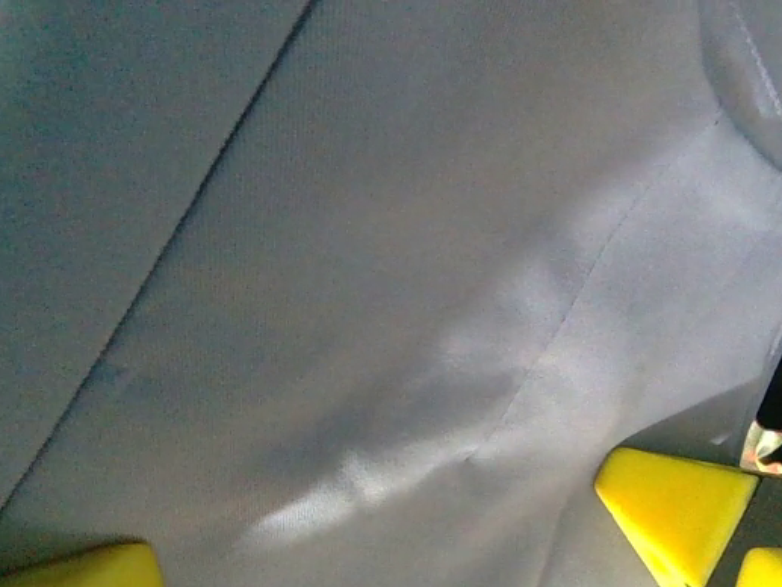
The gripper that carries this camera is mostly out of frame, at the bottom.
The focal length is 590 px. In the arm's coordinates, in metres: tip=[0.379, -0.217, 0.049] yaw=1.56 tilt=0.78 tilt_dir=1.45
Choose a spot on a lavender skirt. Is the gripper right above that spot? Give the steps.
Lavender skirt: pixel (406, 303)
Where the gripper would land: (324, 476)
Offset right in the image ≈ 0.021 m
Offset up in the image ≈ 0.030 m
Image right, in the arm's axes = (cos(yaw), sin(yaw)) = (cos(1.56), sin(1.56)) = (0.011, 1.000)
Image up, in the arm's axes = (-sin(yaw), cos(yaw)) = (-1.000, 0.011)
Move = offset right × image right + offset up × image up = 0.021 × (0.011, 1.000) + 0.030 × (-1.000, 0.011) = (-0.030, 0.021) m
Goal = tip + move = (0.379, -0.217) + (-0.030, 0.021) = (0.349, -0.196) m
Distance to move = √((-0.030)² + 0.021²) = 0.037 m
Lined up (within 0.02 m)? 0.037 ≥ 0.02, so no
